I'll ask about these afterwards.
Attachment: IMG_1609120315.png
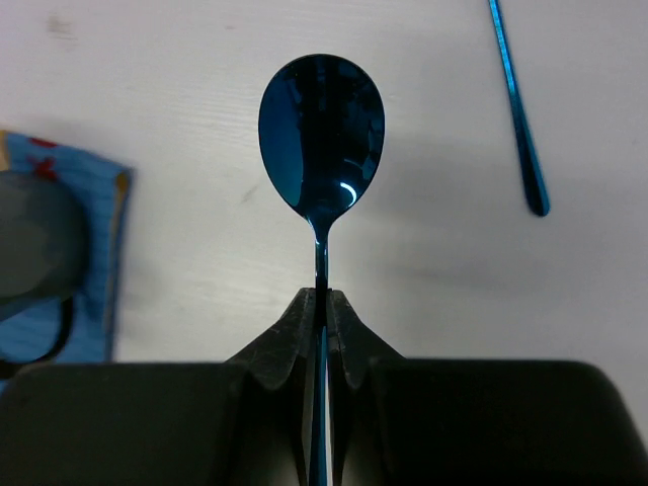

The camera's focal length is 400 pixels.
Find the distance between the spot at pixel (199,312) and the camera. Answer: 25.7 cm
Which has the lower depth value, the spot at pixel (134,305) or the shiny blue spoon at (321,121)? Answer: the shiny blue spoon at (321,121)
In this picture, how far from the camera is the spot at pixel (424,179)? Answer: 22.4 cm
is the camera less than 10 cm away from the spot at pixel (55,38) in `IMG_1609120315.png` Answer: no
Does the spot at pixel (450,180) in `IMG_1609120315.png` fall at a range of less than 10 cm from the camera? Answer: no
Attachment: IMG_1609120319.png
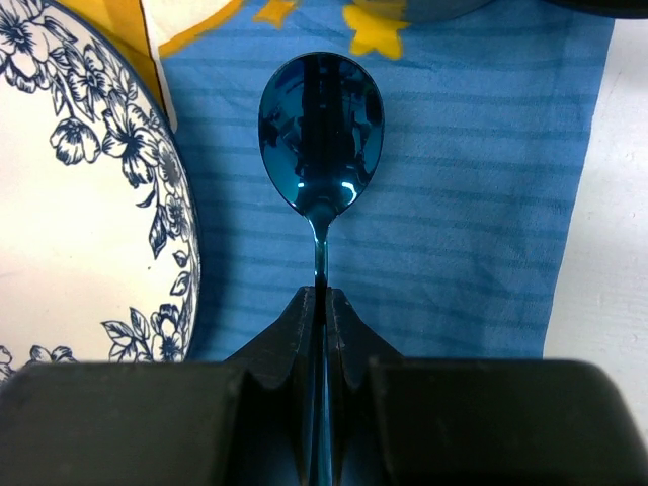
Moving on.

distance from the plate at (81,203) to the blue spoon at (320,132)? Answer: 12.6 cm
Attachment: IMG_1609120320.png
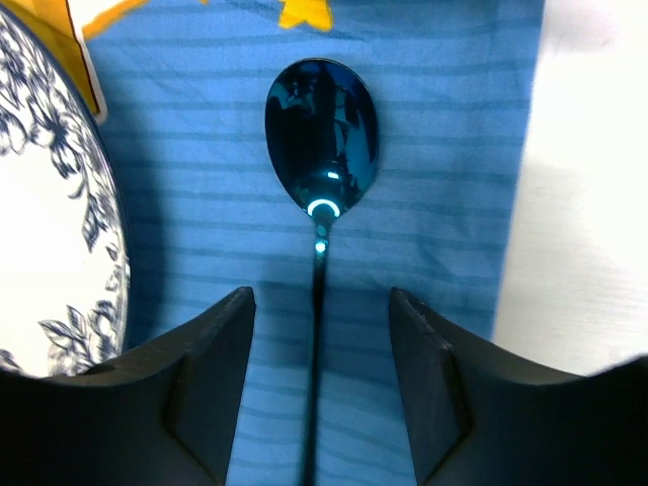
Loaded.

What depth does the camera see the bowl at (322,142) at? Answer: 12.6 cm
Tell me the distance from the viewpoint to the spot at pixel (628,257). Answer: 13.1 cm
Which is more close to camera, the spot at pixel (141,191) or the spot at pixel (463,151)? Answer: the spot at pixel (463,151)
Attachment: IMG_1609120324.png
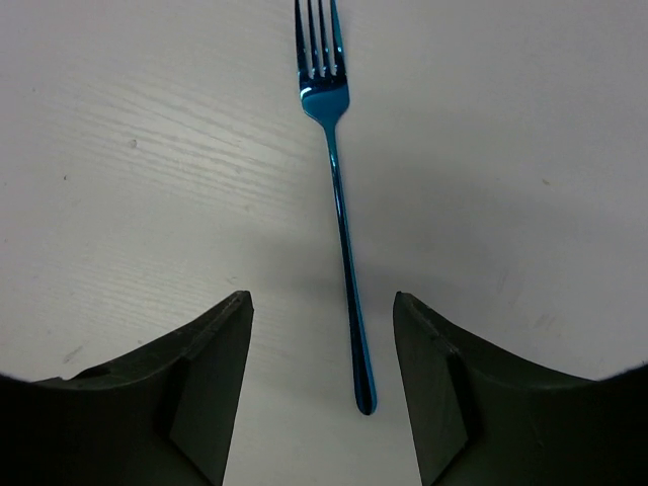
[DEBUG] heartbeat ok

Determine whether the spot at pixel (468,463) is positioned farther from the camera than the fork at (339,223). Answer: no
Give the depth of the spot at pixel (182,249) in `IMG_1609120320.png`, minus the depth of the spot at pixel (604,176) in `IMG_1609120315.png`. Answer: -4.7 cm
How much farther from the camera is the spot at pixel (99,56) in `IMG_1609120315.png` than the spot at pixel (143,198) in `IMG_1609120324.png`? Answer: 4.2 cm
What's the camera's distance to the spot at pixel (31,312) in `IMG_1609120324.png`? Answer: 20.7 cm
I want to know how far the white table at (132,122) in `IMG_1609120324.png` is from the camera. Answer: 19.5 cm
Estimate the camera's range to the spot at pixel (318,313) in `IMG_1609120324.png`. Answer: 21.2 cm
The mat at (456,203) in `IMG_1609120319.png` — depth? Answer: 14.8 cm
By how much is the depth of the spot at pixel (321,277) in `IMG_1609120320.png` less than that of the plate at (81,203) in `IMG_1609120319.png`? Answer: 2.9 cm
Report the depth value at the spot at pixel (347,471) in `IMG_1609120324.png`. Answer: 22.5 cm
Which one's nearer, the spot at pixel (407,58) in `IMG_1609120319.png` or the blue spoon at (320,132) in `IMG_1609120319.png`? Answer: the blue spoon at (320,132) in `IMG_1609120319.png`
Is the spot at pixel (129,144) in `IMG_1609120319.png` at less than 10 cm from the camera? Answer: no
